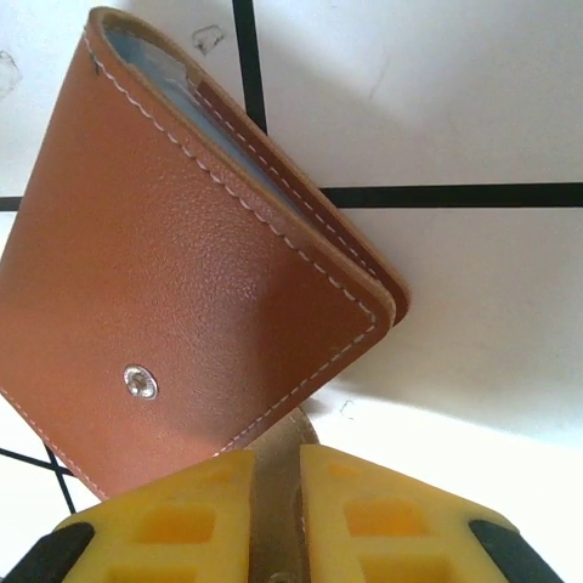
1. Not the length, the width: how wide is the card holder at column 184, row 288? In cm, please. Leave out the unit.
7
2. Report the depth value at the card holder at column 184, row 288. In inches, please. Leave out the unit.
3
